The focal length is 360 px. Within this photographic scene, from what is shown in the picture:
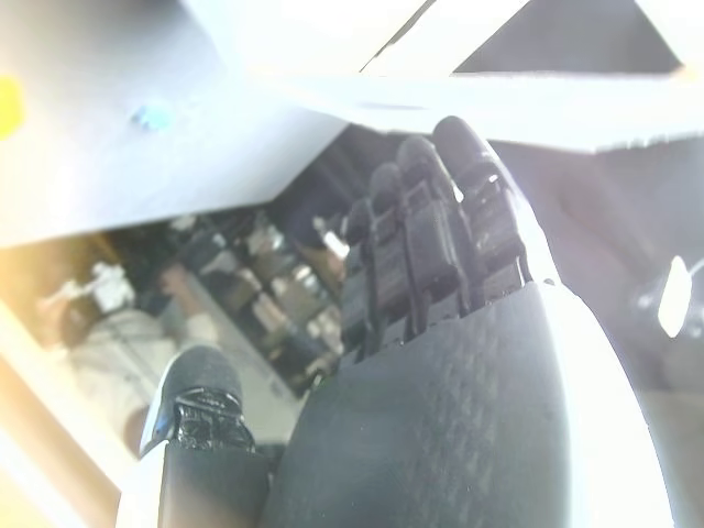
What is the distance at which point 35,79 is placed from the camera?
0.232 metres

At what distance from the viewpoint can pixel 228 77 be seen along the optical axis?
365 millimetres

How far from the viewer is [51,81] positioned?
24.1cm

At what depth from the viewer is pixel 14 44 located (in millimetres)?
205

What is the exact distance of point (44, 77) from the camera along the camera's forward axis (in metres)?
0.235

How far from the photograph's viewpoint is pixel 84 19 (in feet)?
0.724

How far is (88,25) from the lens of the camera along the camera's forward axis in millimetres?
227
